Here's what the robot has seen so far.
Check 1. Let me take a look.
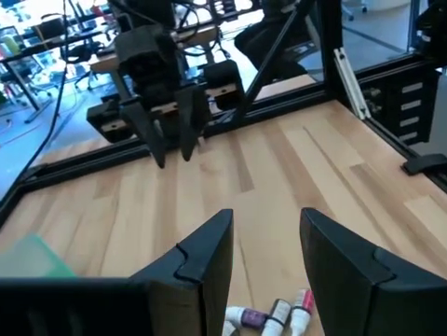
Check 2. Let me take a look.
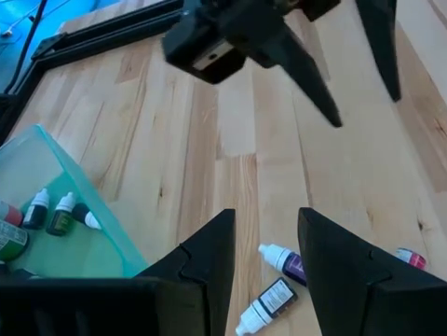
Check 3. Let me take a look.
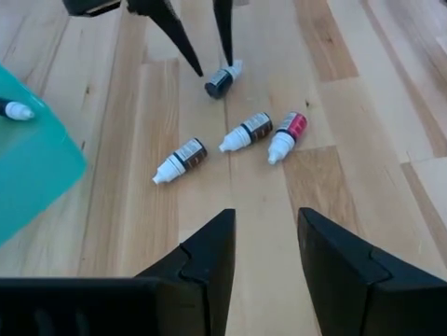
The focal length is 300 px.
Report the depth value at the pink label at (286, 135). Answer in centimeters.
23.8
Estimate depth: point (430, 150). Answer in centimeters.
22.9
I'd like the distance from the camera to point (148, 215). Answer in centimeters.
24.3
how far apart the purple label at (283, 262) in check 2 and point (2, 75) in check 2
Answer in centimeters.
350.8
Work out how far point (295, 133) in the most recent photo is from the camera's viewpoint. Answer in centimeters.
24.1
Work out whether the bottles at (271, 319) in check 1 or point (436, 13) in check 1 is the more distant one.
point (436, 13) in check 1
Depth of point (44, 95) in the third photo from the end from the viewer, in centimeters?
463.3
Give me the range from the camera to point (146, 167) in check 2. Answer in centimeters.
34.5
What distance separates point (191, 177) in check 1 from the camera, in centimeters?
55.7
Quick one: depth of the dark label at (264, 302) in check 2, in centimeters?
20.3
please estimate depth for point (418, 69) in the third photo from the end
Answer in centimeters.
62.5
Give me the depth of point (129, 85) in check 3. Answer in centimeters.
32.8
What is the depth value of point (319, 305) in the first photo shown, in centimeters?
8.5
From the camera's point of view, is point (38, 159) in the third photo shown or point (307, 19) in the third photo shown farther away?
point (307, 19) in the third photo shown
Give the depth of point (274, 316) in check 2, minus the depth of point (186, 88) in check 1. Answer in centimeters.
-14.5
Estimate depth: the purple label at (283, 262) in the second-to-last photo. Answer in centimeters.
21.5
